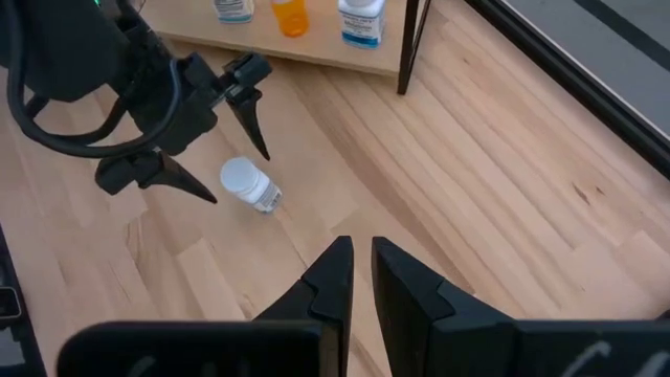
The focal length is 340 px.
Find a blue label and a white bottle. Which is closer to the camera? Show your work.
Blue label: at (363, 42), depth: about 41.7 cm
White bottle: at (245, 181), depth: about 35.5 cm
Compare the depths: 35.5 < 41.7
Closer to the camera: white bottle
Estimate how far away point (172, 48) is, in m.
0.53
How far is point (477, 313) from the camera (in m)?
0.06
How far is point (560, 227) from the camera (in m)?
0.38
